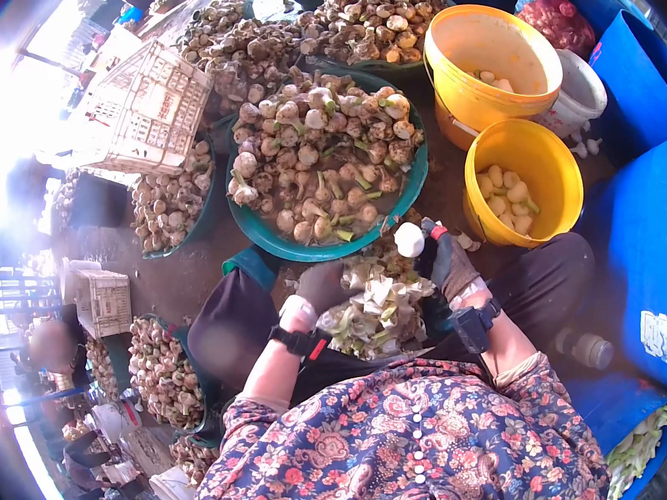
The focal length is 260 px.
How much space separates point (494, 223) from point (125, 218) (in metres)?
1.797

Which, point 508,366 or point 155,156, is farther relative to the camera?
point 155,156

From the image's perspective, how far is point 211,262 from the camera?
944 mm

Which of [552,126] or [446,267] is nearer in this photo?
[446,267]

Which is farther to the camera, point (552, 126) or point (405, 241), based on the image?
point (552, 126)

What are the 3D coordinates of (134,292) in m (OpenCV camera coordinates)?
(-1.208, 0.246, 1.190)

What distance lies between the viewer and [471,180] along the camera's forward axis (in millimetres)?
423

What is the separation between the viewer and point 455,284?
0.342 metres

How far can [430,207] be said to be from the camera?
676 millimetres

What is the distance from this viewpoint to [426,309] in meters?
0.633

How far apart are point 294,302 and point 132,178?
169.7 centimetres

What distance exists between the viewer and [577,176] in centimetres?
33.2

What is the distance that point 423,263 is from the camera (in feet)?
1.337

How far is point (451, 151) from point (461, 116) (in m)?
0.181

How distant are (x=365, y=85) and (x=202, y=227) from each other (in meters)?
0.791

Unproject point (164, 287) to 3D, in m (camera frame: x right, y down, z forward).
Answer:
(-0.845, 0.180, 1.067)

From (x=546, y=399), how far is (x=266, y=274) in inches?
24.45

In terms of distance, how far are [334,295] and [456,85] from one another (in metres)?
0.450

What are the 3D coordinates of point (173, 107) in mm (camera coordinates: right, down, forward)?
(-453, -399, 533)

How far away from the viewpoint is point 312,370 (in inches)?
19.63

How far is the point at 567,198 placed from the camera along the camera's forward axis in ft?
1.248
